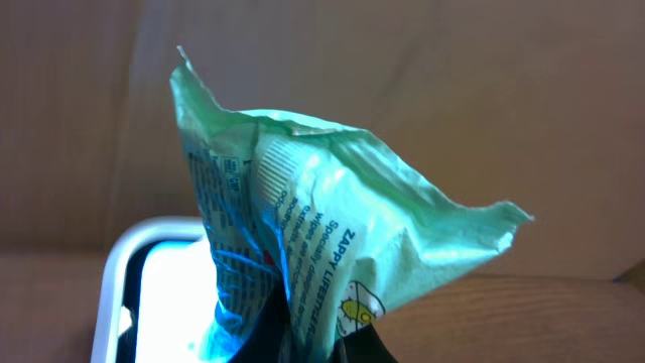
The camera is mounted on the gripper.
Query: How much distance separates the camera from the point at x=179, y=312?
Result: Around 128 mm
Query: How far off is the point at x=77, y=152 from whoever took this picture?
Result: Around 187 mm
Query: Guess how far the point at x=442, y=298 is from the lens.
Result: Around 329 mm
